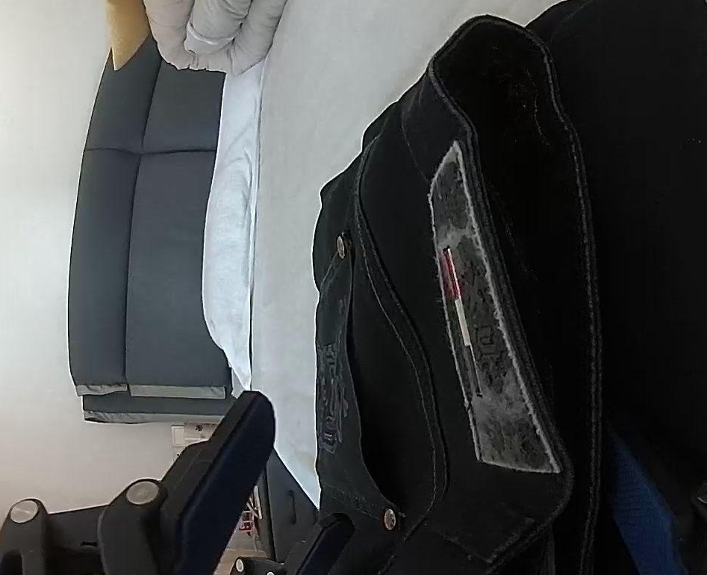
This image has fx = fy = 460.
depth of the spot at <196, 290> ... 1443 mm.
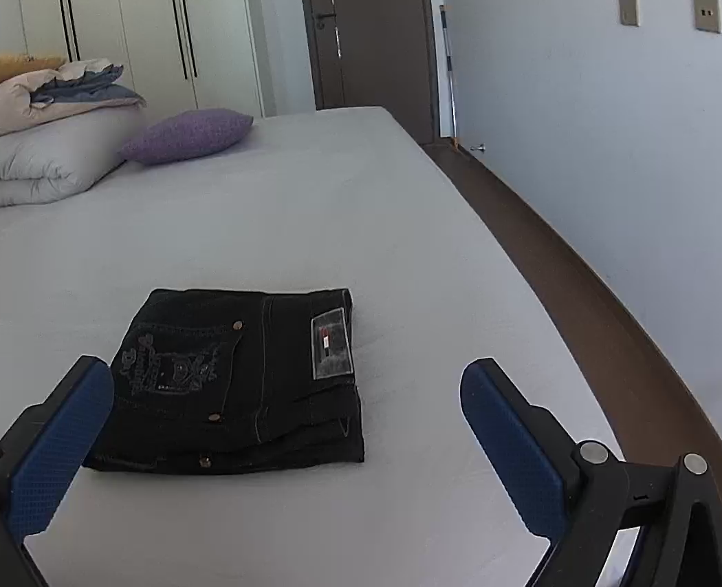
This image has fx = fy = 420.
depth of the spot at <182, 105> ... 2184 mm.
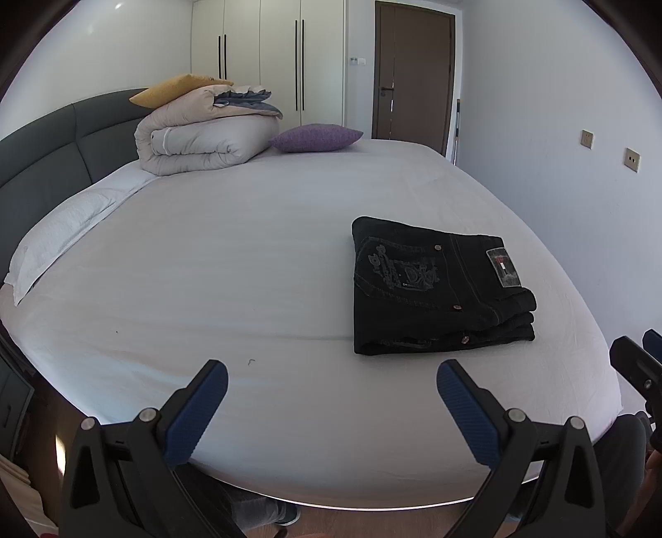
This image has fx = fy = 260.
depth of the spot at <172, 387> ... 216 mm.
